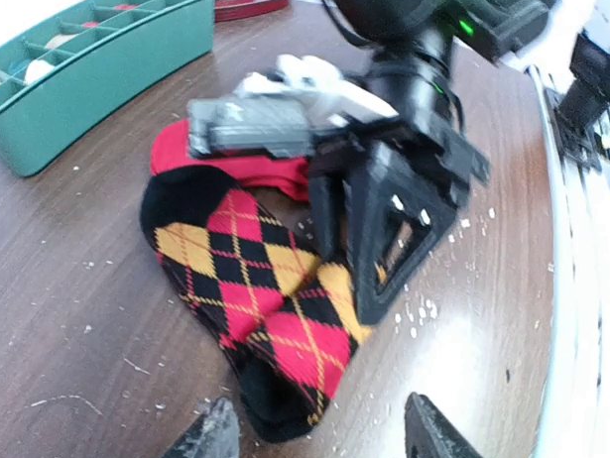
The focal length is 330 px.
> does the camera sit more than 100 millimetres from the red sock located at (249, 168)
Yes.
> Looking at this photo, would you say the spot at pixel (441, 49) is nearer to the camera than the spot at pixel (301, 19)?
Yes.
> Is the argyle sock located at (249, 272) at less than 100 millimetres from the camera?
No.
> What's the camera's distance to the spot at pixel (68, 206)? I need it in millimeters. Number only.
228
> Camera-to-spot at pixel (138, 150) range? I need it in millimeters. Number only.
268
